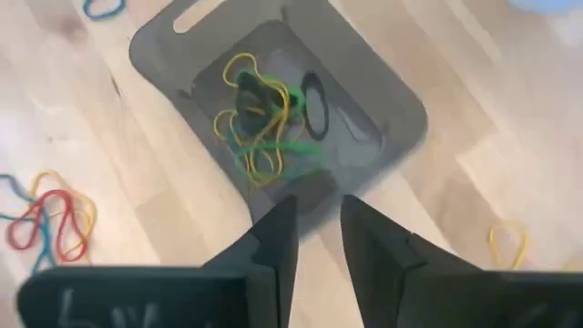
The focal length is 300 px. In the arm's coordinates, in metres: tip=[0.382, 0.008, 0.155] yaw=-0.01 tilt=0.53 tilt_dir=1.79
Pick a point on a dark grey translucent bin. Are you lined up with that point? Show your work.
Dark grey translucent bin: at (301, 39)
Spot straight below the gripper: (325, 212)
Error right in the picture ≈ -0.021 m
Error up in the picture ≈ 0.165 m
Picture right, in the arm's axes = (cos(yaw), sin(yaw)) = (cos(-0.01), sin(-0.01)) = (1.000, -0.010)
Picture up, in the arm's axes = (-sin(yaw), cos(yaw)) = (0.010, 1.000)
Move = error right · picture right + error up · picture up = -0.021 · (1.000, -0.010) + 0.165 · (0.010, 1.000) = (-0.019, 0.165) m
Goal = tip + move = (0.382, 0.008) + (-0.019, 0.165) = (0.363, 0.173) m
Length of the move = √((-0.019)² + 0.165²) = 0.166 m
Lined up (within 0.02 m)? 0.166 ≥ 0.02, so no
